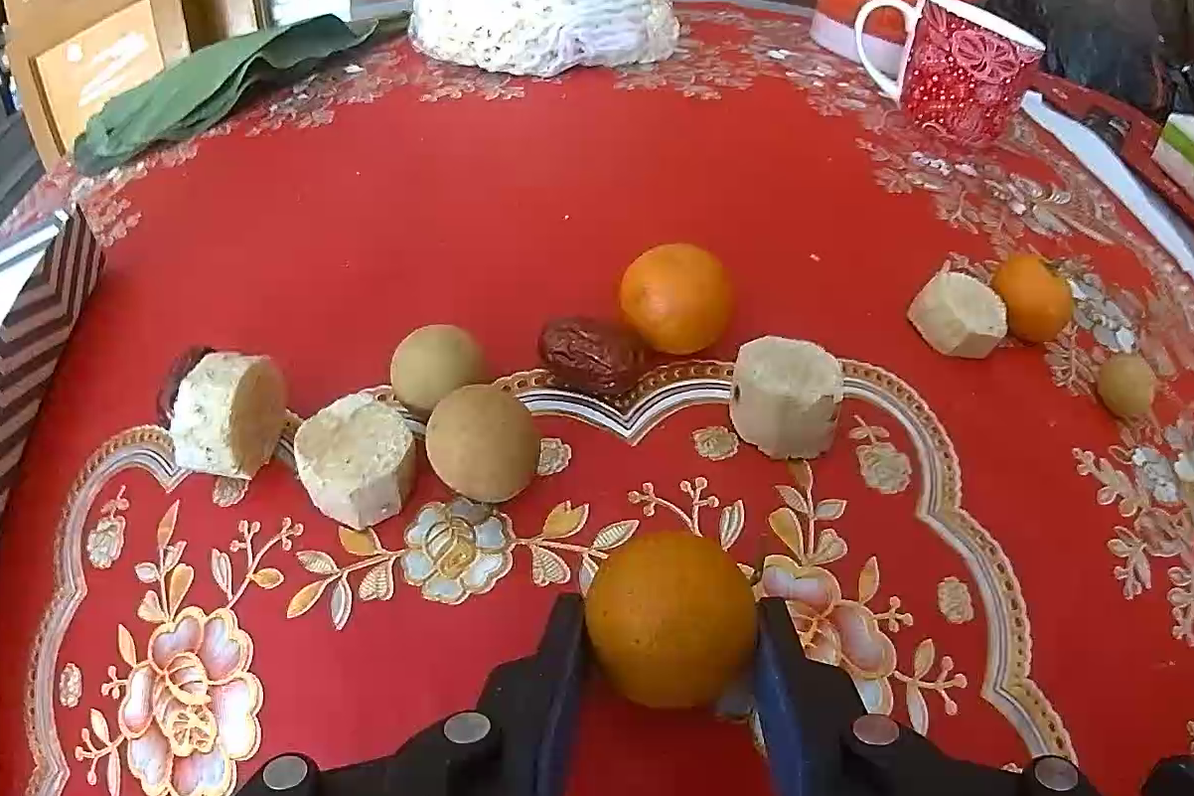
In a top-to-bottom list of what's in the photo, would the red date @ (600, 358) be placed ahead of the red mug? Format: JSON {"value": "no"}
Would the centre of the photo get closer to the red mug if the red mug were nudged slightly leftward? Format: JSON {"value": "yes"}
Would an on-camera flash light the red mug less strongly than the orange @ (671, 613)? Format: JSON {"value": "yes"}
If a sheet were pulled sideways across the picture so it covered the orange @ (671, 613) before the red mug, which side would it come from, left or right? Format: JSON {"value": "left"}
Suppose the red date and the orange @ (671, 613) were shifted, keeping their distances from the camera, so it looked straight through both. Which would be in front, the orange @ (671, 613) or the red date? Format: JSON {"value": "the orange"}
